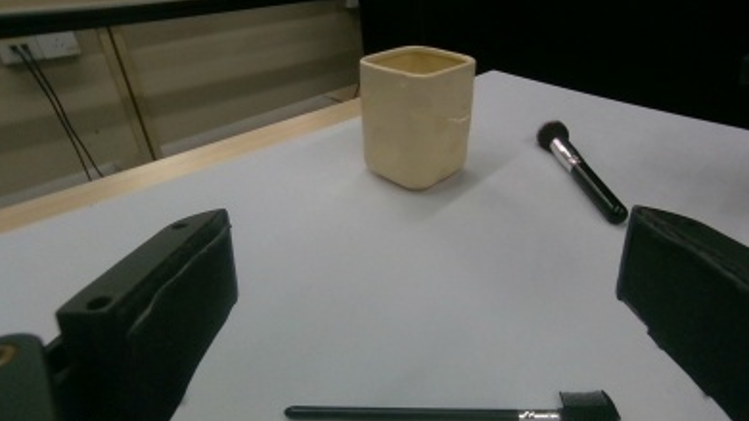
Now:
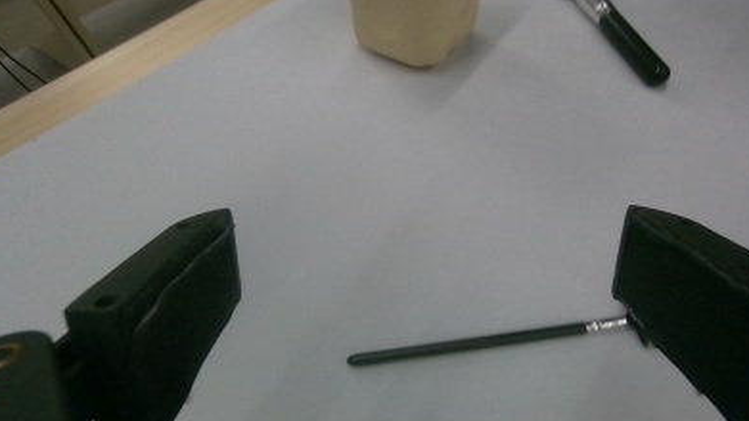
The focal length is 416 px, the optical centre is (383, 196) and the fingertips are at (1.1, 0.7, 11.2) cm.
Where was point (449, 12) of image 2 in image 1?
[436, 146]
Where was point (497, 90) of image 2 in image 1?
[475, 213]
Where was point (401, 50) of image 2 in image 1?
[398, 174]
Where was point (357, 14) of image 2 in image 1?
[367, 143]
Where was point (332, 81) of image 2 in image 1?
[339, 192]
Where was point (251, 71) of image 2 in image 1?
[276, 178]
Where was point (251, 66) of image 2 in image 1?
[277, 174]
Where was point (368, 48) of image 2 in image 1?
[374, 172]
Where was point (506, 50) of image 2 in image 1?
[490, 185]
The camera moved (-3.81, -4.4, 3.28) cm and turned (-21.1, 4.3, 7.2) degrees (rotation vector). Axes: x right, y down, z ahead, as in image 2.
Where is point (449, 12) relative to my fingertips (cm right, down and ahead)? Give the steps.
Same point in image 1: (436, 146)
Lens distortion: small
Corrected for the turn = (436, 146) rotated by (21.1, -4.3, -7.2) degrees = (391, -29)
Parallax in x = 391 - 449 = -58 px
Pixels from centre = 391 - 383 = 8 px
Depth = (focal length * move right - pixels from centre * move ahead) / parallax = (416 * (-3.81) - 8 * 3.28) / (-58) = (-1584.96 - 26.24) / (-58) = -1611.2 / (-58) = 27.8 cm
Right of the camera = (x - centre x) * depth / focal length = (449 - 383) * 27.8 / 416 = 4.4 cm
Down from the camera = (y - centre y) * depth / focal length = (12 - 196) * 27.8 / 416 = -12.3 cm
From the fingertips = (right, down, depth) - fingertips = (4.4, -12.3, 27.8) - (1.1, 0.7, 11.2) = (3.3, -13.0, 16.6) cm
Would closing now pinch that exact spot? no
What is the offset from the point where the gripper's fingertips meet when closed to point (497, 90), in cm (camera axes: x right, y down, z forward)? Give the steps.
Same point in image 1: (475, 213)
Lens distortion: small
Corrected for the turn = (475, 213) rotated by (21.1, -4.3, -7.2) degrees = (438, 45)
Parallax in x = 438 - 497 = -59 px
Pixels from centre = 438 - 383 = 55 px
Depth = (focal length * move right - pixels from centre * move ahead) / parallax = (416 * (-3.81) - 55 * 3.28) / (-59) = (-1584.96 - 180.4) / (-59) = -1765.36 / (-59) = 29.9 cm
Right of the camera = (x - centre x) * depth / focal length = (497 - 383) * 29.9 / 416 = 8.2 cm
Down from the camera = (y - centre y) * depth / focal length = (90 - 196) * 29.9 / 416 = -7.6 cm
From the fingertips = (right, down, depth) - fingertips = (8.2, -7.6, 29.9) - (1.1, 0.7, 11.2) = (7.1, -8.3, 18.7) cm
Would closing now pinch that exact spot? no
